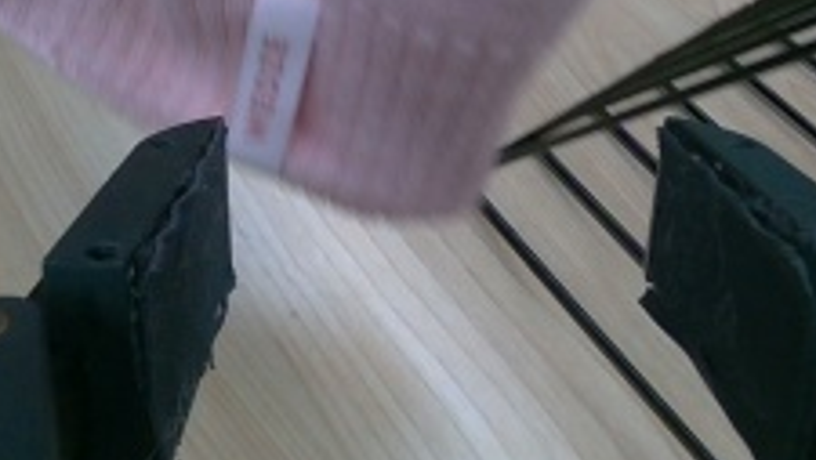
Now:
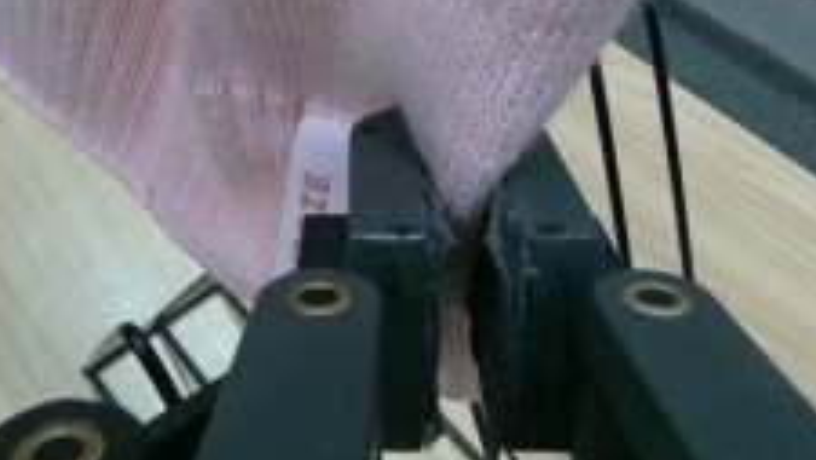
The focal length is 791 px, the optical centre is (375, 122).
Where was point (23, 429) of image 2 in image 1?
on the gripper
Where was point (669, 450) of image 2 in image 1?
on the gripper
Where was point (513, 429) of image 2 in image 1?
on the gripper
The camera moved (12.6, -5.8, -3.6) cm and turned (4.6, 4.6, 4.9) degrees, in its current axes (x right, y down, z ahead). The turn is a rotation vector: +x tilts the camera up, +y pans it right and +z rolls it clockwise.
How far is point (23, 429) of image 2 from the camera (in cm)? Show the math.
Same point in image 1: it moves with the camera, so can't triangulate
Depth by eye: about 5.8 cm
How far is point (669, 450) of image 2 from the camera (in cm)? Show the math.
Same point in image 1: it moves with the camera, so can't triangulate
Depth by eye: about 5.5 cm
